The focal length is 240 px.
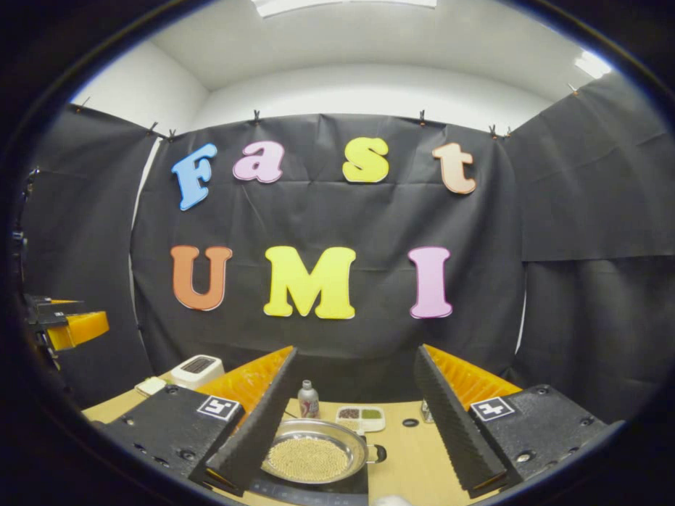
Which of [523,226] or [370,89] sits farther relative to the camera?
[370,89]

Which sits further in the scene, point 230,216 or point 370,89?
point 370,89

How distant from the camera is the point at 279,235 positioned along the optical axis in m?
0.897

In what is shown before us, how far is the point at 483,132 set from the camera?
2.992 feet

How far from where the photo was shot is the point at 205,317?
0.842 meters

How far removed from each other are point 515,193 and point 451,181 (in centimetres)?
33.3

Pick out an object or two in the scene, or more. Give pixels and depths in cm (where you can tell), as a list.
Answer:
- toaster [198,370]: 60.6 cm
- shallow steel pot [313,454]
- black induction cooktop [325,488]
- small bottle [307,399]: 56.2 cm

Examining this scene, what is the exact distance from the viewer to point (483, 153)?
2.897ft

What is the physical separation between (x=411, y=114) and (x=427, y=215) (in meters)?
0.687

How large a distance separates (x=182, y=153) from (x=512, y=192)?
5.657 feet

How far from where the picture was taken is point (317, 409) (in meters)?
0.568

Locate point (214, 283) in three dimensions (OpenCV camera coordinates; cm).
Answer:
(-50.4, 13.4, 86.3)

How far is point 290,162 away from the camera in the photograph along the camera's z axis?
96.4cm

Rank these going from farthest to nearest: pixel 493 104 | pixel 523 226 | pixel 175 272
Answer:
pixel 493 104, pixel 175 272, pixel 523 226

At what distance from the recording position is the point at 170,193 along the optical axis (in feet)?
3.124

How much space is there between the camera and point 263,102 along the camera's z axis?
1102mm

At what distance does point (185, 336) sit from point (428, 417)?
3.377 ft

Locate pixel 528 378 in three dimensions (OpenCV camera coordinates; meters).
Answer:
(0.751, 0.567, 0.560)
